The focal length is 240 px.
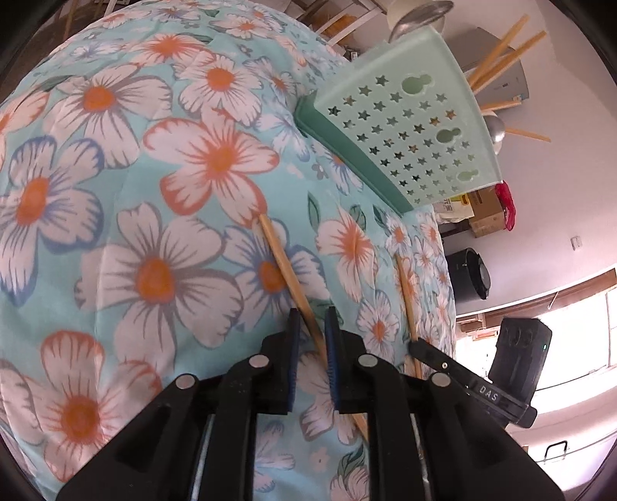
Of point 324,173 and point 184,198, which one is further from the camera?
point 324,173

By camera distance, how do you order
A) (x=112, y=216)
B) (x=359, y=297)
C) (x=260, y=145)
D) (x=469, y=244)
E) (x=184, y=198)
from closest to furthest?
1. (x=112, y=216)
2. (x=184, y=198)
3. (x=260, y=145)
4. (x=359, y=297)
5. (x=469, y=244)

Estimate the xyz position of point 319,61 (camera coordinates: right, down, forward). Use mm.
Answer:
(14, -256, 227)

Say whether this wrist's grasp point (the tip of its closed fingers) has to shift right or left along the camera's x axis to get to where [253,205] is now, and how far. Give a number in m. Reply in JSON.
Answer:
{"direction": "left", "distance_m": 0.027}

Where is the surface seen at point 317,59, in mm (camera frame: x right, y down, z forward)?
(12, -259, 225)

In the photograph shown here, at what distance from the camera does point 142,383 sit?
6.0cm

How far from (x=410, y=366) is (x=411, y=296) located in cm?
7.1

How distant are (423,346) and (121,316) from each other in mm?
220

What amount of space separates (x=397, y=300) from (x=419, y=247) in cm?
10.8

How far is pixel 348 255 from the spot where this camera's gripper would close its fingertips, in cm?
5.4

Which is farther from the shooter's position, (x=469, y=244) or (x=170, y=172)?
(x=469, y=244)

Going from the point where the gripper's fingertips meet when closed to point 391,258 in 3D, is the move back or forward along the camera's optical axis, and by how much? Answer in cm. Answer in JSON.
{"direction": "forward", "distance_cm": 8.2}

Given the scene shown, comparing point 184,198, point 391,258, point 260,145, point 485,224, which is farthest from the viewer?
point 485,224

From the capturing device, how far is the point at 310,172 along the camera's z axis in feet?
0.51

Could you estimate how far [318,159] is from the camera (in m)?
0.17

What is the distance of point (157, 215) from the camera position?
79mm

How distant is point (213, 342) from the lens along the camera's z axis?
0.08 meters

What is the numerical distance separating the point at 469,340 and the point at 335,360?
2849 mm

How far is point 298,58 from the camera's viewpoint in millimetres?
188

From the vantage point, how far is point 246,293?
0.332 ft

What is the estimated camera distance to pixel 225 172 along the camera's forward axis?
102mm

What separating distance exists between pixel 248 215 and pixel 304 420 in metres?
0.11

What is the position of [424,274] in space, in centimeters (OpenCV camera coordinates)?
(14.2, 1.9, 26.6)

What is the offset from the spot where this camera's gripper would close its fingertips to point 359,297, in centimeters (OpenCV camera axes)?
(3.5, -0.9, 2.8)

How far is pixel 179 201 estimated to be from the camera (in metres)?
0.09

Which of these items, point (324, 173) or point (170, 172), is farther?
point (324, 173)

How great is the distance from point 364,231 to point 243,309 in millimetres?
125
